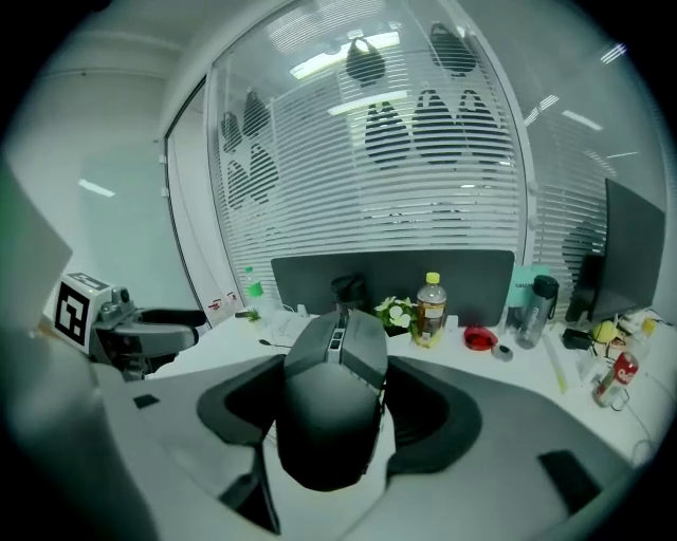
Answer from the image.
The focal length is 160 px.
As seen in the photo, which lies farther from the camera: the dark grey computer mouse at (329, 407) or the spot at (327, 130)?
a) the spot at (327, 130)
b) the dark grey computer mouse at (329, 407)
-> a
